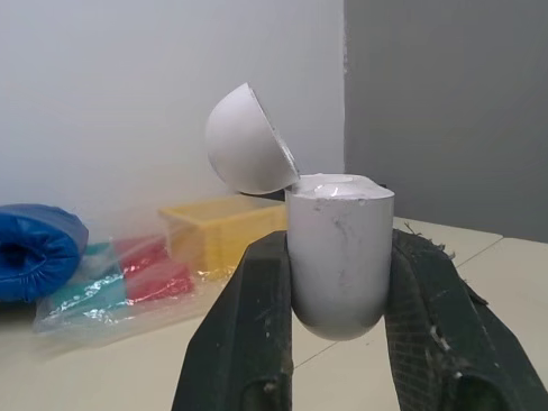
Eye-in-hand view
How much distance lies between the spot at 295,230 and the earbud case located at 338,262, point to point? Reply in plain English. I get 10 millimetres.
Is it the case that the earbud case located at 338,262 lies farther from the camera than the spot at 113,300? no
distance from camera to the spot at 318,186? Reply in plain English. Depth: 83 millimetres.
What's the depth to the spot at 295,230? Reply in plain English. The depth is 82 millimetres.
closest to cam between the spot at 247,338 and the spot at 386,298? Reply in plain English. The spot at 247,338, it seems.
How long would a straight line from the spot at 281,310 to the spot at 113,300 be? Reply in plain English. ~434 millimetres
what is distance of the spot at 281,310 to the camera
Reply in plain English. Its depth is about 69 millimetres.
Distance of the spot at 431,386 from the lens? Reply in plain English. The depth is 62 millimetres.
